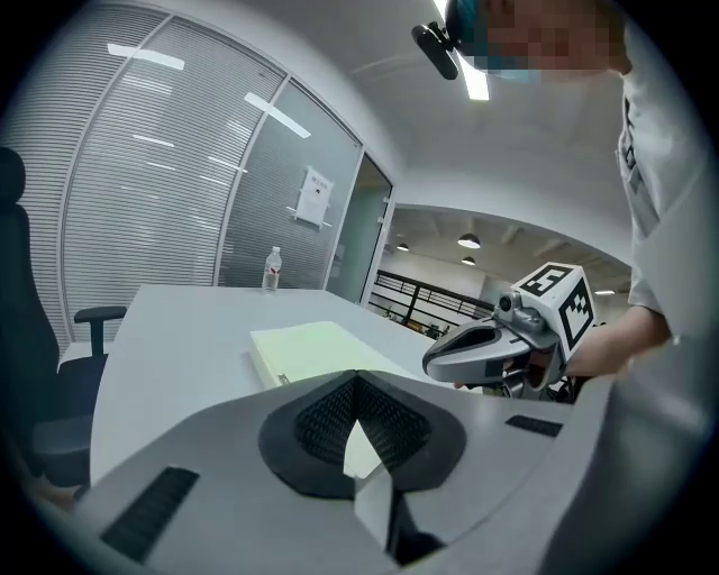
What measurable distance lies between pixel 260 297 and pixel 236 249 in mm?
648

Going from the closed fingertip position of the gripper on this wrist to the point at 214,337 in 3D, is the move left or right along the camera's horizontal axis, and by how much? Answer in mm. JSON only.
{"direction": "left", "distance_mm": 346}

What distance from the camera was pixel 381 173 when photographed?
2.120 m

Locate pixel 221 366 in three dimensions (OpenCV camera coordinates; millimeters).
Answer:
(-256, 148, 258)

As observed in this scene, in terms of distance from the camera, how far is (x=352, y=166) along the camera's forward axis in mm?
1621

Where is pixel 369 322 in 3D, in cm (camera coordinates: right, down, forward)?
(6.0, 15.5, 77.6)

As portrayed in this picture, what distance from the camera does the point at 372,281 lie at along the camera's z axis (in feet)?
8.845

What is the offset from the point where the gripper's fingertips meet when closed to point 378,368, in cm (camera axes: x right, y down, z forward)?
(3.6, 10.5, 20.8)

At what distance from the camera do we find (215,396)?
19.1 cm

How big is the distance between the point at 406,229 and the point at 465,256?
1.924 meters

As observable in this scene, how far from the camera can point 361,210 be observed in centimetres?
210.6

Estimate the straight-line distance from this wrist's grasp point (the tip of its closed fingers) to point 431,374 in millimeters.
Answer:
86

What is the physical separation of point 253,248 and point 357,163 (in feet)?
4.812

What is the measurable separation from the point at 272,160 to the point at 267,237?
601 millimetres

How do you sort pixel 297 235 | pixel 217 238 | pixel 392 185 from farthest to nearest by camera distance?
pixel 392 185, pixel 297 235, pixel 217 238

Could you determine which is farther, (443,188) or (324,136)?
(443,188)

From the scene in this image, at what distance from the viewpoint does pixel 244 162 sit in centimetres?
86.2

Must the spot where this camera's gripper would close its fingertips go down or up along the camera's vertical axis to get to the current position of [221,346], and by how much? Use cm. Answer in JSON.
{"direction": "down", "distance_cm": 7.4}

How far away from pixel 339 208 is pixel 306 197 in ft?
1.456

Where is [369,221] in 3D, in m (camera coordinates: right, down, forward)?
(0.185, -0.965, 2.306)

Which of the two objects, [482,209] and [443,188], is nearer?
[482,209]

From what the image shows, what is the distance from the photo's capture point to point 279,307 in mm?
654

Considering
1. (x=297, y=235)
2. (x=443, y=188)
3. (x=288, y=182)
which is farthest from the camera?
(x=443, y=188)

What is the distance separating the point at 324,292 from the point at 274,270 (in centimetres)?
45.2

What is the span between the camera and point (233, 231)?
3.253ft

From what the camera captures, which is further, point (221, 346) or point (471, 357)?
point (221, 346)

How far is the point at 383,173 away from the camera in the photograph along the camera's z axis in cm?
209.5
